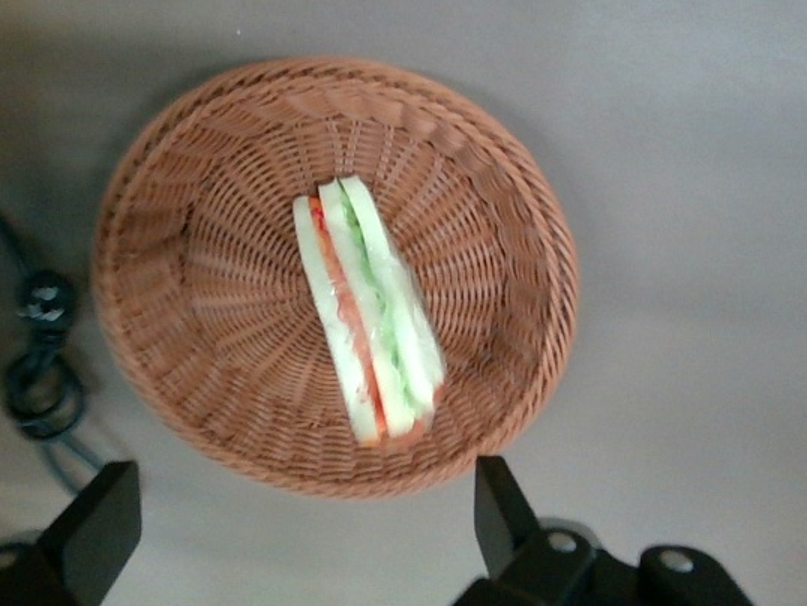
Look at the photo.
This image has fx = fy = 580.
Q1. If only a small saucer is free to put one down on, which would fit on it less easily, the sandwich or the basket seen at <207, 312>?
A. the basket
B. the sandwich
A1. A

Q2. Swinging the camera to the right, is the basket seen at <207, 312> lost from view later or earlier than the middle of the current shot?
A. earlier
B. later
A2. A

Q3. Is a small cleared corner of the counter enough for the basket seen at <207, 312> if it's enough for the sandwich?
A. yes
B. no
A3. B

